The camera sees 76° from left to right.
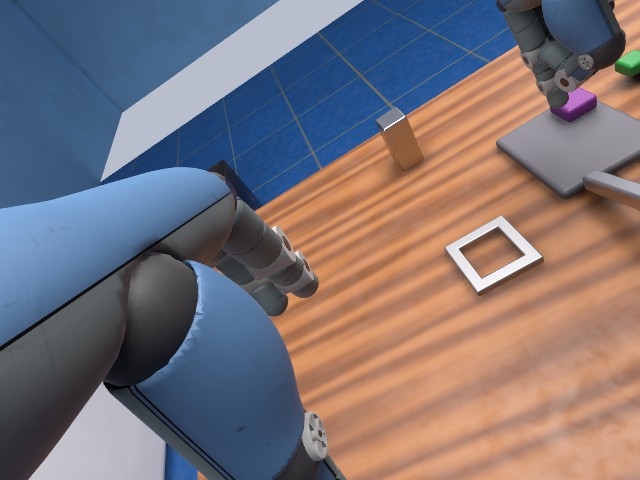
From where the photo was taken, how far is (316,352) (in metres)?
0.646

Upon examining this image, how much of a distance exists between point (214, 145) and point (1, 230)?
3.479 meters

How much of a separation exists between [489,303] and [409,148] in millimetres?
346

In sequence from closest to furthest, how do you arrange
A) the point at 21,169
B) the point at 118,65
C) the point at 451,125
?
the point at 451,125 < the point at 21,169 < the point at 118,65

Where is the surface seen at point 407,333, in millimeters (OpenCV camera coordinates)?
(127, 136, 589)

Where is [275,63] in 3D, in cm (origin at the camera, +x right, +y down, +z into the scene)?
(-42.5, -168.6, 387.8)

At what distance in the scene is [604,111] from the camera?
0.637m

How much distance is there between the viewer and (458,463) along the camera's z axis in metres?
0.459

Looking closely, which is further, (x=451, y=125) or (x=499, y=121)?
(x=451, y=125)

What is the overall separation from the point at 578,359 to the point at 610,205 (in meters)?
0.232

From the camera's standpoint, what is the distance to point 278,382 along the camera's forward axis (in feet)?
0.424

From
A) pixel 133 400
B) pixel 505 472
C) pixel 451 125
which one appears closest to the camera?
pixel 133 400

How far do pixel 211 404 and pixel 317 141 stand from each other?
258.3 cm

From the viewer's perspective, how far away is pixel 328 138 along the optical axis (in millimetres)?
2564

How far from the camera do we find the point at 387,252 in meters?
0.702

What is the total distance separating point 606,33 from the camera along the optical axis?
0.383m

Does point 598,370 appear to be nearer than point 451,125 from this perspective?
Yes

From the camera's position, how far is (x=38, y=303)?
0.078 metres

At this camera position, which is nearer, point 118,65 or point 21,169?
point 21,169

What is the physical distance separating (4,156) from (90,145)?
50.58 inches

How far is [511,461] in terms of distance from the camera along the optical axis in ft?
1.433

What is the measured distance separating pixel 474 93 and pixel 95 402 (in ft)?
5.167

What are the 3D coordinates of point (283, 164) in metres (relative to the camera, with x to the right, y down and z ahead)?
(-0.237, -0.490, 2.637)
